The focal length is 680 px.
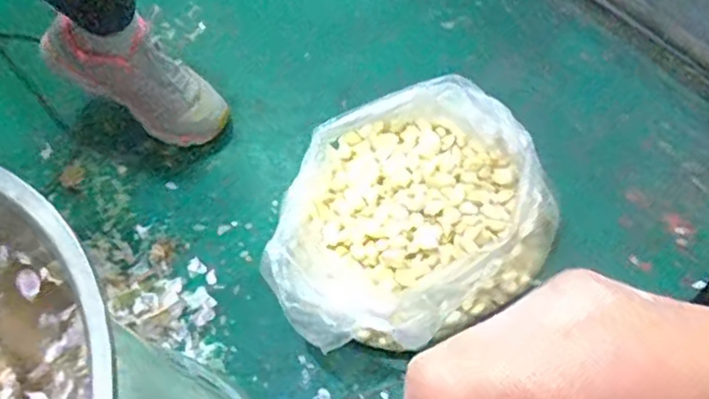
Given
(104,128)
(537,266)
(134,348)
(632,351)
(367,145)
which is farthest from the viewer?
(104,128)

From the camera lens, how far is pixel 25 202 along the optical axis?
30.8cm

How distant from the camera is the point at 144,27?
0.736m

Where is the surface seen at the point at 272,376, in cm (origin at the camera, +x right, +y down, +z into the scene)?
(-8.0, 17.3, 66.3)

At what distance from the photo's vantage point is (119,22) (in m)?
0.705

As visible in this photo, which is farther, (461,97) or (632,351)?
(461,97)

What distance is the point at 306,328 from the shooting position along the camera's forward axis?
0.590m

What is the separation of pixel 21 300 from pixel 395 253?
1.206 ft

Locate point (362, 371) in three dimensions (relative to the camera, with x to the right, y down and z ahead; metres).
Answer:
(0.008, 0.167, 0.658)

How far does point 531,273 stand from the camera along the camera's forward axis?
66.7 cm

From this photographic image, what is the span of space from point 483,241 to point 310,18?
41.0cm

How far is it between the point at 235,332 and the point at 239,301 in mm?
32

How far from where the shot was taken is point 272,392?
65.3cm

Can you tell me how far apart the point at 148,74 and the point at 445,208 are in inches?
13.87

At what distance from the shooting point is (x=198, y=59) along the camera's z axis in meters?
0.872

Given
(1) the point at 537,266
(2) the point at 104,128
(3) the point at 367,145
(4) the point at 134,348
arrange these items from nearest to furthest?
(4) the point at 134,348, (1) the point at 537,266, (3) the point at 367,145, (2) the point at 104,128

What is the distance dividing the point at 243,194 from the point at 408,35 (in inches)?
12.07

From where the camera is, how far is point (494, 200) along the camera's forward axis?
685mm

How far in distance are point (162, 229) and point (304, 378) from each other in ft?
0.760

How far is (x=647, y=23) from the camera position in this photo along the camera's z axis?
725 millimetres

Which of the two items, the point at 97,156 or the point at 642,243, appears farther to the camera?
the point at 97,156

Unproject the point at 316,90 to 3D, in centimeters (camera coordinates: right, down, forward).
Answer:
(-4.7, -13.7, 85.0)

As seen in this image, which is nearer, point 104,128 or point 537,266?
point 537,266
